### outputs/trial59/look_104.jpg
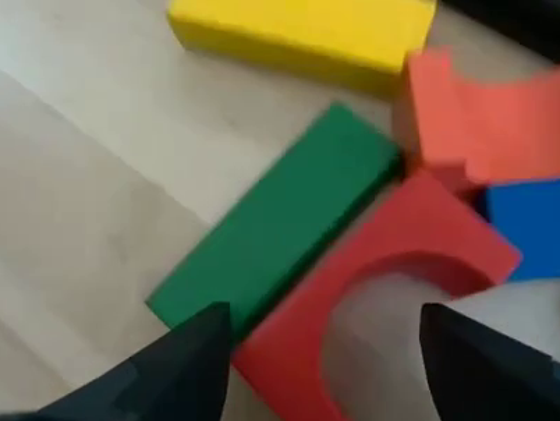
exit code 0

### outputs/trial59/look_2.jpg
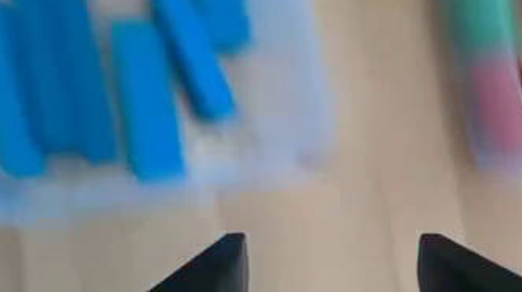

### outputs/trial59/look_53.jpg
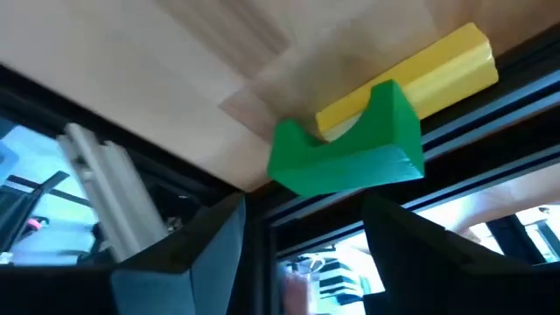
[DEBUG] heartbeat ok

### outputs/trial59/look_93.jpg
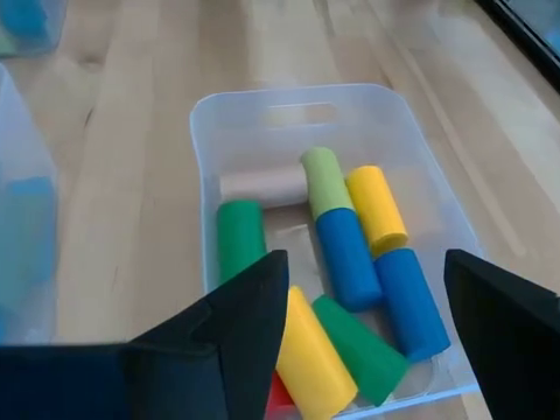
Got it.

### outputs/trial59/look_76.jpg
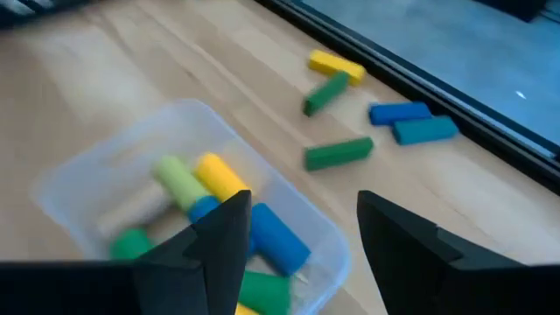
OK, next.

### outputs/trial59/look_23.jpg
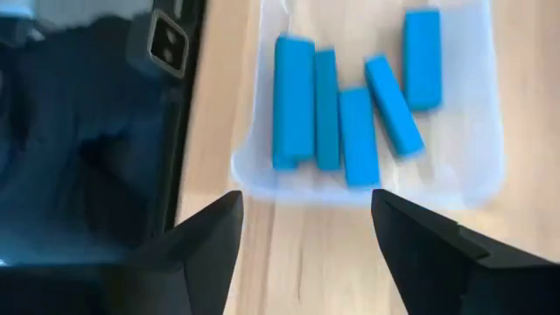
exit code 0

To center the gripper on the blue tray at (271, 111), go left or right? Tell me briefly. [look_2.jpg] Left, that's it.
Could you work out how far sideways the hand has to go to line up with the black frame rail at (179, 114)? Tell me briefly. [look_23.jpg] Looks like 10.6 centimetres to the left.
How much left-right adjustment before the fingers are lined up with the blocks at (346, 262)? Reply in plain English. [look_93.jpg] 0.1 centimetres to the left to line up with the blocks at (346, 262).
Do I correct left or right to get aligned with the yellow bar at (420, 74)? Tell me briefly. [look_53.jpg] Should be right.
